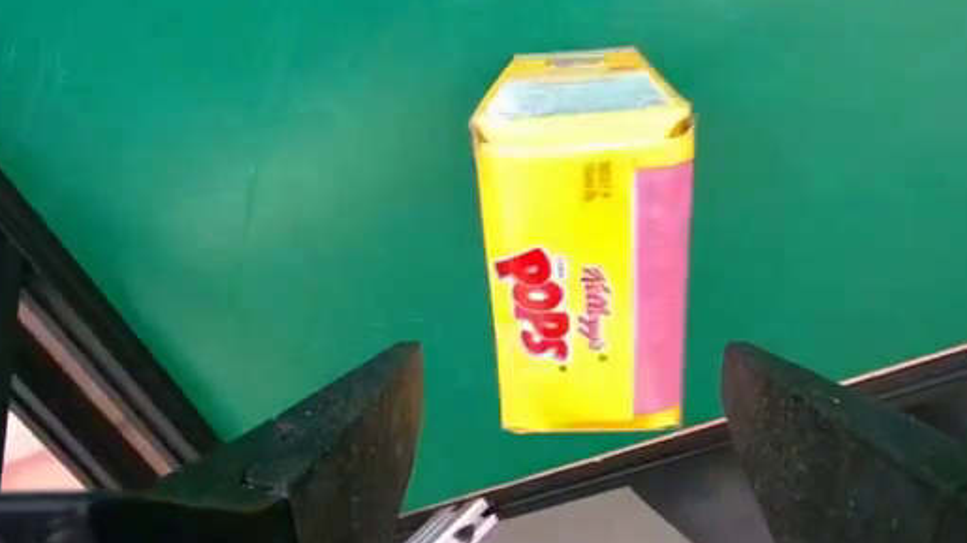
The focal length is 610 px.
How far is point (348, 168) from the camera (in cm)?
24.5
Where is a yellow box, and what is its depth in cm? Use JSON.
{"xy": [582, 123], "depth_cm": 10.7}
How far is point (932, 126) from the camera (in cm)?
22.7
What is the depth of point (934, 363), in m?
0.271
